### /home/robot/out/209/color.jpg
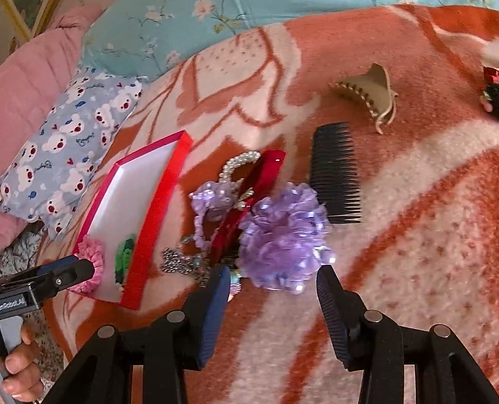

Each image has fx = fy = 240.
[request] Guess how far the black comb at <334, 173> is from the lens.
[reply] 0.207 metres
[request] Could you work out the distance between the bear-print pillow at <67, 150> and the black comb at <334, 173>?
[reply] 0.642 metres
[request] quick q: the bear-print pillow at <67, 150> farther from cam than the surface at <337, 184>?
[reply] yes
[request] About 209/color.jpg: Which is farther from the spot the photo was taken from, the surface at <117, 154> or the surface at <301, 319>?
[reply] the surface at <117, 154>
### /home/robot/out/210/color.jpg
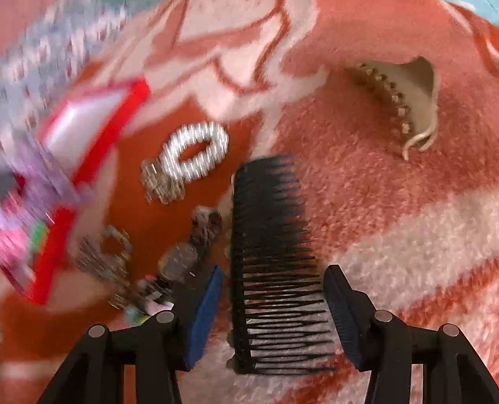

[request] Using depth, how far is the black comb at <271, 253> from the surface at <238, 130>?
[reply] 0.132 metres
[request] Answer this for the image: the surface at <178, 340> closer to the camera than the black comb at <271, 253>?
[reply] yes
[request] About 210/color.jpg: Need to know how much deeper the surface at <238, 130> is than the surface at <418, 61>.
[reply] 0.082 metres
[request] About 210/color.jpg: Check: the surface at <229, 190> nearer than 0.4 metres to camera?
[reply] yes
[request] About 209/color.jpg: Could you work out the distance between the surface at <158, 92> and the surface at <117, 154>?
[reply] 0.200 metres
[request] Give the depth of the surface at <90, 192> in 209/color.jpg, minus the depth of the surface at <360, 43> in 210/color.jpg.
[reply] 0.319 metres
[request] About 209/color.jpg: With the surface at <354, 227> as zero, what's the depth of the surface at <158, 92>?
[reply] 0.419 metres
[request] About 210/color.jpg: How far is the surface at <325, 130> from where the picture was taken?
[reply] 0.175 metres
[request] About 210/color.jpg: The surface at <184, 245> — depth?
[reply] 0.152 metres
